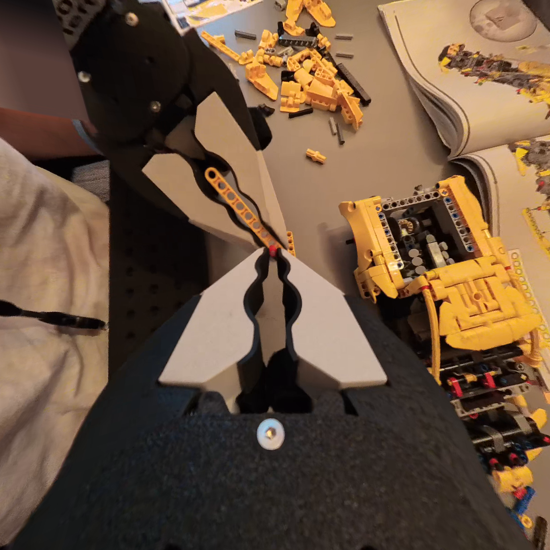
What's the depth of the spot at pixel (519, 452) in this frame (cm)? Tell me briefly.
18.1 cm from the camera.
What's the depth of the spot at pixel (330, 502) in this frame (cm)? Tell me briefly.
4.1 cm from the camera.
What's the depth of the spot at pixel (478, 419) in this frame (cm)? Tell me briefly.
20.2 cm from the camera.
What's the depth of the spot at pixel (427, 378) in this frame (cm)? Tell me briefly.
6.4 cm from the camera.
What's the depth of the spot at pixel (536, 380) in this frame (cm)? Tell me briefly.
21.3 cm from the camera.
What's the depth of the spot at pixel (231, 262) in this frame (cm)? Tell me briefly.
25.3 cm from the camera.
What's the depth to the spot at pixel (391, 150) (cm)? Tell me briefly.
Estimated at 27.8 cm.
